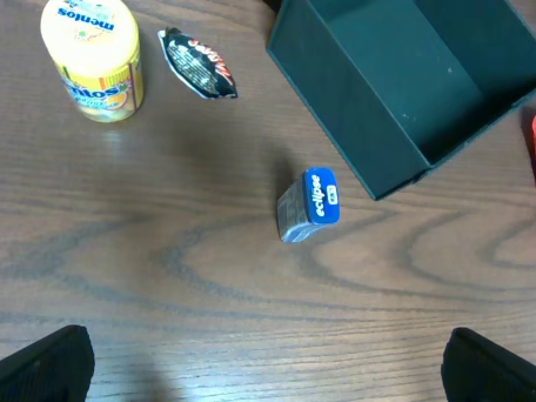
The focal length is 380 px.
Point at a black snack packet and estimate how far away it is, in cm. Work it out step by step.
Location: (195, 62)
Edge pixels: (158, 31), (234, 96)
Size in pixels = √((234 - 158)² + (96 - 31)²) = 100 px
Physical size ≈ 8.4 cm
Distance from the camera = focal length × physical size / size in pixels = 380 × 8.4 / 100 = 31.9 cm
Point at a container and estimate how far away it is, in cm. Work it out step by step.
Location: (88, 28)
Edge pixels: (54, 63), (139, 56)
Size in pixels = √((139 - 54)² + (63 - 56)²) = 85 px
Physical size ≈ 5.1 cm
Distance from the camera = focal length × physical size / size in pixels = 380 × 5.1 / 85 = 22.8 cm
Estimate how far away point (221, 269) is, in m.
0.305
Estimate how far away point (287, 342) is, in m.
0.304
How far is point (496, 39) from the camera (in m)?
0.376
